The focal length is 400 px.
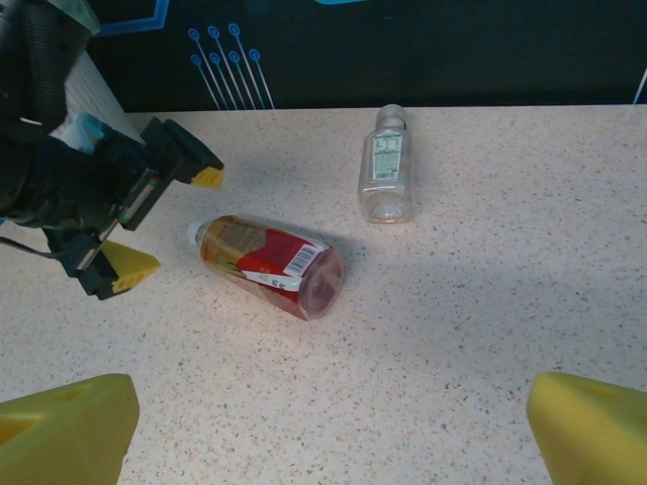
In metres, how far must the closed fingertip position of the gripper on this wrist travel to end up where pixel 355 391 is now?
0.26

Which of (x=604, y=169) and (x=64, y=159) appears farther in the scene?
(x=604, y=169)

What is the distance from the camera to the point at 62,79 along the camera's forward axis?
21.1 centimetres

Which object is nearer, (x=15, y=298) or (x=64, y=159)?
(x=64, y=159)

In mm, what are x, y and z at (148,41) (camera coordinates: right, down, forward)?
(-286, -331, 633)

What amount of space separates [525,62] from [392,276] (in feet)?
1.06

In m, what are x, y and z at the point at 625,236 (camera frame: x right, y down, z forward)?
(0.278, -0.009, 0.362)

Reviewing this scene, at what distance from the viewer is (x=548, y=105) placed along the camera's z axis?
0.51 meters

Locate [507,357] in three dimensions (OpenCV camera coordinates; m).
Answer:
(0.150, 0.091, 0.323)

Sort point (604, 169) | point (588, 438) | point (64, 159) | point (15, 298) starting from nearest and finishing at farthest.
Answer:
point (588, 438), point (64, 159), point (604, 169), point (15, 298)

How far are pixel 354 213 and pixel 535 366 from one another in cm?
24.0

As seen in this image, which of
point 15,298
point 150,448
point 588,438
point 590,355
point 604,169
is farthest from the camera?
point 15,298

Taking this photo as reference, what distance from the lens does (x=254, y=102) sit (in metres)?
0.66

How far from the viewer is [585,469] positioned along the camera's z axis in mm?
74

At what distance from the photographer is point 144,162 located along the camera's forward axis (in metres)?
0.27

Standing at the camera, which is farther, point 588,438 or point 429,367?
point 429,367

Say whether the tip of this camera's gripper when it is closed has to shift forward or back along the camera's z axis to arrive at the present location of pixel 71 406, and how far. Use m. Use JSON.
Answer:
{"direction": "back", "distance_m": 0.020}

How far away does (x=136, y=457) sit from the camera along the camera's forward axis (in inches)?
13.57

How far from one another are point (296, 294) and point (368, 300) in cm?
8.1

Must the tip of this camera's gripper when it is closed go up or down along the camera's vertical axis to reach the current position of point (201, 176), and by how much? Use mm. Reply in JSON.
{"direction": "up", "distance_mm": 89}

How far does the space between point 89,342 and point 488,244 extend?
0.44 meters

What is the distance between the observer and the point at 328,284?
0.37 meters

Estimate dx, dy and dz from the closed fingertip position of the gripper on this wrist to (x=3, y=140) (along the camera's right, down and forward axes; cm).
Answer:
(-17.5, -9.2, 11.9)

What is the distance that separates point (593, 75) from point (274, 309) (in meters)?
0.47

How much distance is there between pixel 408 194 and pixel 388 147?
0.06m

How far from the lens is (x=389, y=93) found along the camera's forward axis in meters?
0.57

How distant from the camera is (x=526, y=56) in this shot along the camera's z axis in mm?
475
